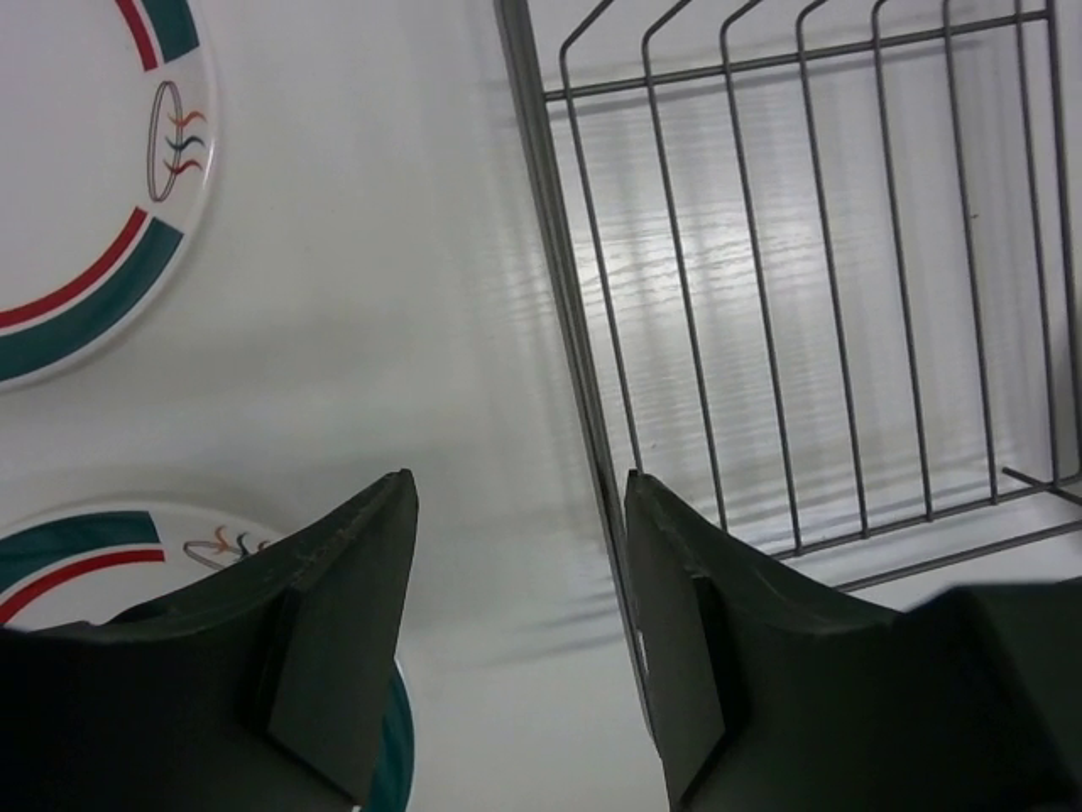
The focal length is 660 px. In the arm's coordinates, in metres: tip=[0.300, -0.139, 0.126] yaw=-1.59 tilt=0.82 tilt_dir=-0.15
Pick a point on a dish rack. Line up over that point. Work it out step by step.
Dish rack: at (820, 322)
Going straight down, the gripper lands at: (488, 434)
Offset right in the image ≈ 0.141 m
Offset up in the image ≈ 0.045 m
Image right, in the arm's axes = (cos(yaw), sin(yaw)) = (cos(-1.59), sin(-1.59)) = (-0.019, -1.000)
Image up, in the arm's axes = (-sin(yaw), cos(yaw)) = (1.000, -0.019)
Move = offset right × image right + offset up × image up = 0.141 × (-0.019, -1.000) + 0.045 × (1.000, -0.019) = (0.042, -0.142) m
New position = tip + move = (0.300, -0.139) + (0.042, -0.142) = (0.342, -0.281) m
Distance to move = √(0.042² + (-0.142)²) = 0.148 m
Lined up before the move (within 0.02 m)? 0.148 ≥ 0.02, so no
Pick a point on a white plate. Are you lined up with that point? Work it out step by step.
White plate: at (107, 80)
Going straight down, the gripper lands at: (488, 434)
Offset right in the image ≈ -0.130 m
Offset up in the image ≈ 0.127 m
Image right, in the arm's axes = (cos(yaw), sin(yaw)) = (cos(-1.59), sin(-1.59)) = (-0.019, -1.000)
Image up, in the arm's axes = (-sin(yaw), cos(yaw)) = (1.000, -0.019)
Move = offset right × image right + offset up × image up = -0.130 × (-0.019, -1.000) + 0.127 × (1.000, -0.019) = (0.129, 0.128) m
New position = tip + move = (0.300, -0.139) + (0.129, 0.128) = (0.429, -0.011) m
Distance to move = √(0.129² + 0.128²) = 0.182 m
Lined up (within 0.02 m)? 0.182 ≥ 0.02, so no
